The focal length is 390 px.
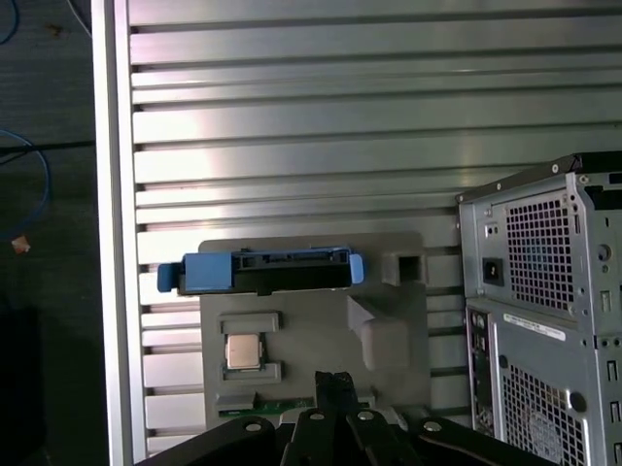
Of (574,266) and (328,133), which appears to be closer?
(574,266)

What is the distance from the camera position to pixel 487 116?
386mm

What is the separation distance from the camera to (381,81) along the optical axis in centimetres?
38.4

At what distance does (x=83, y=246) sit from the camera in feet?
3.890

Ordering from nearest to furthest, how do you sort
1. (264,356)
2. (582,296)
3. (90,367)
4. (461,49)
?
(582,296) → (264,356) → (461,49) → (90,367)

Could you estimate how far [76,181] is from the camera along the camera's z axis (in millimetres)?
1195

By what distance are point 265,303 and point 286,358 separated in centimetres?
5.6

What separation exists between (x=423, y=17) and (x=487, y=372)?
34.7cm

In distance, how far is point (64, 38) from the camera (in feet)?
4.006

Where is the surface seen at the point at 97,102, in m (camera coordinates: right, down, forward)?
(-0.211, -0.133, 0.376)

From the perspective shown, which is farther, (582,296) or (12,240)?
(12,240)

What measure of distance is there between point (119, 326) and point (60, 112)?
114.9cm

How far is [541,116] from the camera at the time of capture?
0.388m

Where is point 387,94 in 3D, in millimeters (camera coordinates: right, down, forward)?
(76, -143, 384)

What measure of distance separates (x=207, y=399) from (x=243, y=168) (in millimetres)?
224

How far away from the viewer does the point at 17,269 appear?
1.179 meters

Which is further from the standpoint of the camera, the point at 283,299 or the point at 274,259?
the point at 283,299

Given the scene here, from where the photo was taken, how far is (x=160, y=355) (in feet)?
1.212

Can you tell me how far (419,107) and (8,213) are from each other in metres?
1.326

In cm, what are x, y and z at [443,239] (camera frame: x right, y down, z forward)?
(13.2, 0.2, 38.1)

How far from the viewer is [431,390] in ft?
1.227

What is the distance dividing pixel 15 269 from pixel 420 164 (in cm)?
131.2

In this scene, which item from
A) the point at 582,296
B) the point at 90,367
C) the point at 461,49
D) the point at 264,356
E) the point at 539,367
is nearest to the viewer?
the point at 582,296
